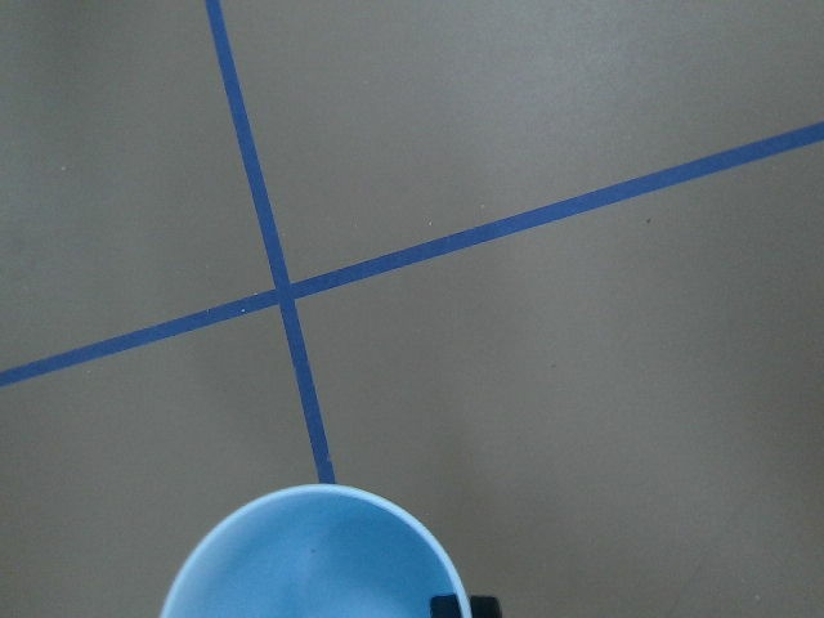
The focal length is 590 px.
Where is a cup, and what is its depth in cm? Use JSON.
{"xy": [307, 550], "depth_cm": 21.2}
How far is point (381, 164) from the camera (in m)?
0.37
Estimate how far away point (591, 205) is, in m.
0.34
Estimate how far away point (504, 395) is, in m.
0.34
